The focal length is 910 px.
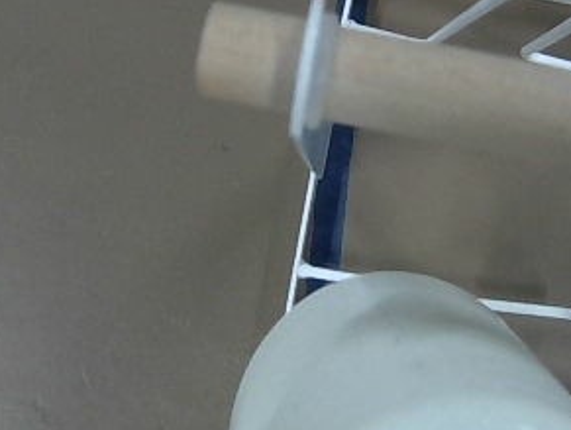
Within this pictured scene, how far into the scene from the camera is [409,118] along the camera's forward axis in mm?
123

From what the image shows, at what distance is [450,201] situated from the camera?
29.2cm

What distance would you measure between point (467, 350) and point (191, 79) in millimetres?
180

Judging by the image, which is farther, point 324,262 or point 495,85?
point 324,262

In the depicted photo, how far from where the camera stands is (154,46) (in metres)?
0.300

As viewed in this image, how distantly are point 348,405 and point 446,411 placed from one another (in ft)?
0.056

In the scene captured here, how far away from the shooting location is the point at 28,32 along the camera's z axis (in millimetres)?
303

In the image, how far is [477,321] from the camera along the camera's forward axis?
16.6 cm

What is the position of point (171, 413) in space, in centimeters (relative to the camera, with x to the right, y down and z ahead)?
(-3.6, 6.3, 29.8)

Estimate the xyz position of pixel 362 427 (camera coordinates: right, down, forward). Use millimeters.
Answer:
(11, 29, 126)

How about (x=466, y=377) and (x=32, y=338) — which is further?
(x=32, y=338)

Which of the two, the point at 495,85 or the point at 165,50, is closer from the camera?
the point at 495,85

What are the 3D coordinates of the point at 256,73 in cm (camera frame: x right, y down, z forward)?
(-0.4, -1.9, 12.2)

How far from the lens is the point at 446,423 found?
0.398 feet

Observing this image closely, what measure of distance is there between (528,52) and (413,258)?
0.251 ft

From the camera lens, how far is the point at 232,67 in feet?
0.402

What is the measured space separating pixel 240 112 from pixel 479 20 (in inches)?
3.28

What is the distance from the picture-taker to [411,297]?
0.567 feet

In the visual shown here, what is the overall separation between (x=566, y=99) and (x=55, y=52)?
21.8cm

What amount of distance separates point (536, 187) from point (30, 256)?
16.4 centimetres

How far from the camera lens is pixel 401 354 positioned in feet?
0.471
